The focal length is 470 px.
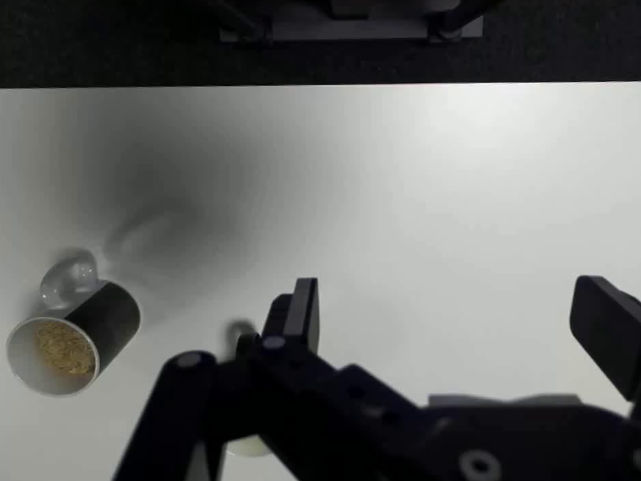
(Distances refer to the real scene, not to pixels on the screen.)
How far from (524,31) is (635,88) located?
31.27 inches

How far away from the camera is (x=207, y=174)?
0.518 m

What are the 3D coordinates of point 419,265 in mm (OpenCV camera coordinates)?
(116, 29, 534)

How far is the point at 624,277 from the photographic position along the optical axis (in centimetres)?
52.1

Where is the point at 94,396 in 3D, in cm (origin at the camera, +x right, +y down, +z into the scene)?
(-28.1, 19.5, 60.7)

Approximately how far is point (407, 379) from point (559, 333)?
193mm

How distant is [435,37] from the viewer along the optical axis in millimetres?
1137

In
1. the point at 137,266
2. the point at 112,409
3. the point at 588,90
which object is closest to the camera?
the point at 588,90

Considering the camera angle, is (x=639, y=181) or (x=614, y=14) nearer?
(x=639, y=181)

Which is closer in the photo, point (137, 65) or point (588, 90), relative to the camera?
point (588, 90)

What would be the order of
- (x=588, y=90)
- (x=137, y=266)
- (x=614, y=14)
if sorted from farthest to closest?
1. (x=614, y=14)
2. (x=137, y=266)
3. (x=588, y=90)

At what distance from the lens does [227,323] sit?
0.568 meters

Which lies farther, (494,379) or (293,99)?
(494,379)

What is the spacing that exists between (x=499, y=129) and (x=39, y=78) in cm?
120.2

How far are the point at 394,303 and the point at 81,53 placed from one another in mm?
1090

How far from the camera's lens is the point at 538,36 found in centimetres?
114.2

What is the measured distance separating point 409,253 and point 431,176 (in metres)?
0.091

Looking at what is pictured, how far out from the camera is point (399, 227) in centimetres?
52.2

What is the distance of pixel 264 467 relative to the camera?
62.5 centimetres

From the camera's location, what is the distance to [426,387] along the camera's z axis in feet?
1.895

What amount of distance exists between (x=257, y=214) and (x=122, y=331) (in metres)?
0.191

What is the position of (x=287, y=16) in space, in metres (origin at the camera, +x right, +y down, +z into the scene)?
(-0.078, -0.547, 1.149)

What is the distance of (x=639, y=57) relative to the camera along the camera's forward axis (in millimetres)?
1140
